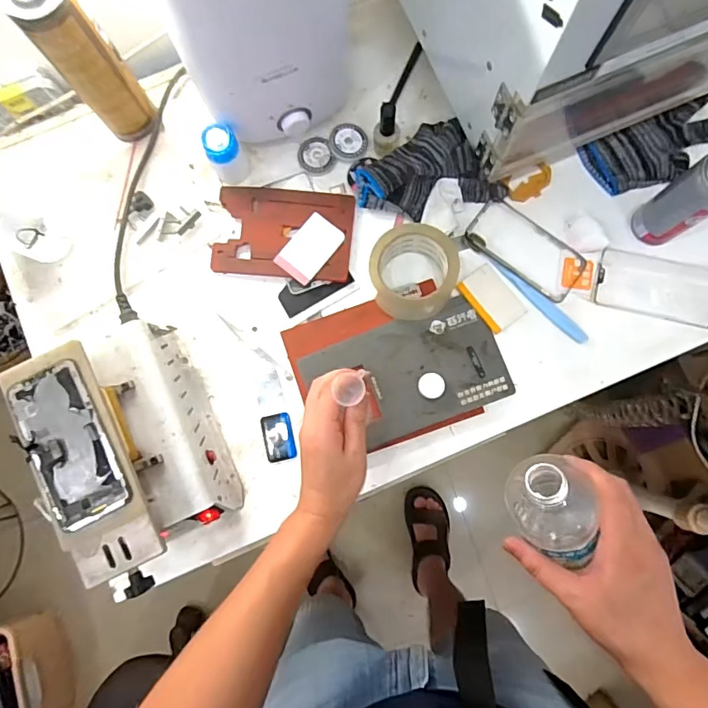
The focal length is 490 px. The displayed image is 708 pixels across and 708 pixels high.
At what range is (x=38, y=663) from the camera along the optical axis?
109.9 centimetres

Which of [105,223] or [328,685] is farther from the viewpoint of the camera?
[105,223]

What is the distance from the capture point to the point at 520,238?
0.590 m

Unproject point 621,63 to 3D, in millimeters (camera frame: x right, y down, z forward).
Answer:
(234, -254, 428)

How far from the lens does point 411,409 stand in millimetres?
561

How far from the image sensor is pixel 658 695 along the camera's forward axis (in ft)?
1.096

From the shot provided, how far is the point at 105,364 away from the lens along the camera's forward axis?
0.500 meters

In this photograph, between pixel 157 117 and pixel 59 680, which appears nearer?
pixel 157 117

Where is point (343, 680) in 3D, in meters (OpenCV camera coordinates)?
(-0.011, 0.334, 0.502)

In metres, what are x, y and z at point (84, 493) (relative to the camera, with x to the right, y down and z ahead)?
(-0.231, 0.119, 0.421)

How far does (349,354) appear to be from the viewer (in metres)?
0.570

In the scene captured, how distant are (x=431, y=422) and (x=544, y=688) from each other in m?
0.297

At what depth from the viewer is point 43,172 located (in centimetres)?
60.2

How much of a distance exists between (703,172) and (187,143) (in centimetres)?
57.0

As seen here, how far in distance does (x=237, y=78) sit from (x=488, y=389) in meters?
0.423

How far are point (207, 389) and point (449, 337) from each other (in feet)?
0.956

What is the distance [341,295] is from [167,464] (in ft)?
0.885

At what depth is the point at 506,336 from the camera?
1.897 feet

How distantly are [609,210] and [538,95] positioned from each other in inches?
8.79

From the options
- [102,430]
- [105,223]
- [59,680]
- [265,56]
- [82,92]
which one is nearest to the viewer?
[102,430]

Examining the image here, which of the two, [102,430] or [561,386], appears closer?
[102,430]

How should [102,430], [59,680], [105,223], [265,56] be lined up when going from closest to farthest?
[102,430] → [265,56] → [105,223] → [59,680]

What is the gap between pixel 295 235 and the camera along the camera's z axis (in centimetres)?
59.0
